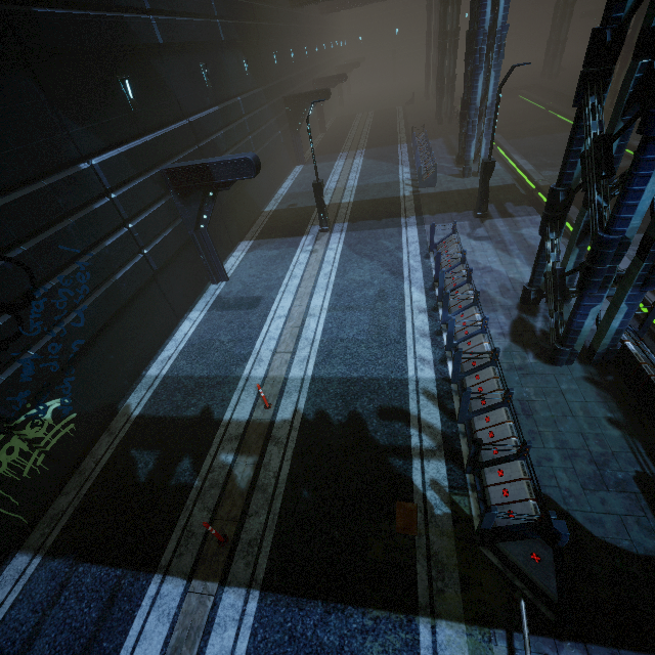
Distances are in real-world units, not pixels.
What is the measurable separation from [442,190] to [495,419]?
15499mm

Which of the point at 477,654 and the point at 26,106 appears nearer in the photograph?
the point at 477,654

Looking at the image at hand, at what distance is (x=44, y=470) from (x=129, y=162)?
9125mm

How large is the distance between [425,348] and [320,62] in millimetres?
42922

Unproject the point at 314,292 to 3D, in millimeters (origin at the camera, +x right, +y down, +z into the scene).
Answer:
(-513, -1416, 13133)

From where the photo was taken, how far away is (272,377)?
32.6 ft

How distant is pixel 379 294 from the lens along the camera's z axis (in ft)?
40.3

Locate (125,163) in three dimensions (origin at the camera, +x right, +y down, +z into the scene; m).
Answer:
(-6.36, -5.17, 10.31)

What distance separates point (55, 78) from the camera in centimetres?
847

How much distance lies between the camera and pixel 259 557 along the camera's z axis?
641cm

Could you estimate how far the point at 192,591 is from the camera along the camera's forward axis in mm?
6152

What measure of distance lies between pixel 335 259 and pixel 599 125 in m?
9.70

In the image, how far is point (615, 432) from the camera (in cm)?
710

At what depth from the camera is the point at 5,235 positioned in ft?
23.4

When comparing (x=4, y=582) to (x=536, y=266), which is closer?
(x=4, y=582)

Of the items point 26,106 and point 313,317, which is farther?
point 313,317

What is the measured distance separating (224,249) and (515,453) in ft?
48.8

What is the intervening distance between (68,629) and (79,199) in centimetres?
961

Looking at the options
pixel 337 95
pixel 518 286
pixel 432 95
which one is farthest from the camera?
pixel 337 95

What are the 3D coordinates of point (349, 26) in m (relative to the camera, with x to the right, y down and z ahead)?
(3.99, -54.70, 59.44)

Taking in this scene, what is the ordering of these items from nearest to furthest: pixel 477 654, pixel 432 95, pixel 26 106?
pixel 477 654, pixel 26 106, pixel 432 95

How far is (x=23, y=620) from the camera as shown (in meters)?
6.25

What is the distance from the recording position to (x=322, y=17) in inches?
1574
